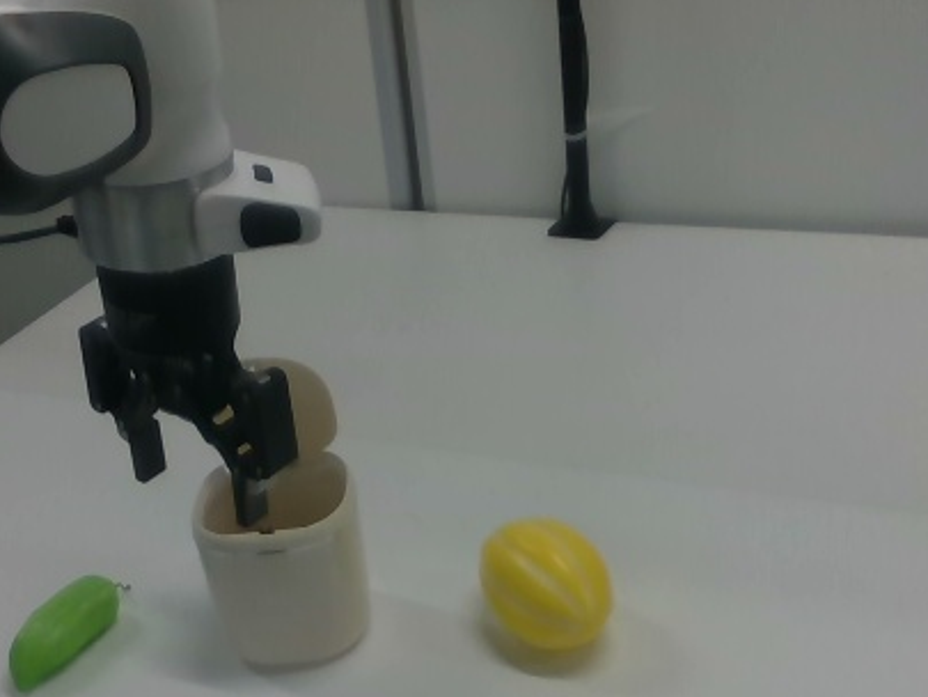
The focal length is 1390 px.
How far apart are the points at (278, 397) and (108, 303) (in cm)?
10.5
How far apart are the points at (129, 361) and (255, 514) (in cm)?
11.6
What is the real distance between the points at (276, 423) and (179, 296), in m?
0.089
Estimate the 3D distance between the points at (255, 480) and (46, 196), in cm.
22.4
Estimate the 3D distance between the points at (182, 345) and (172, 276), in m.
0.037
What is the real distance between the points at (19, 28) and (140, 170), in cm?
10.1
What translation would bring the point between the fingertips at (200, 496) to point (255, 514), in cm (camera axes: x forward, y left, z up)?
-3.7, -3.7, -1.1
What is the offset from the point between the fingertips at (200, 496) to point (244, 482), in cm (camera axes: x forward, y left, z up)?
-4.8, -3.2, 0.7
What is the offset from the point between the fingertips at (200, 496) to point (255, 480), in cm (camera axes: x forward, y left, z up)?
-5.2, -3.9, 0.9
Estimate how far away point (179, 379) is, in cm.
78.3
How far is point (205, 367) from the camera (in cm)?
77.0
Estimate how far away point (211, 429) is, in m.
0.785
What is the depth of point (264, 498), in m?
0.816
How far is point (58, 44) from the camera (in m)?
0.609
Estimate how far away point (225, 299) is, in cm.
75.8
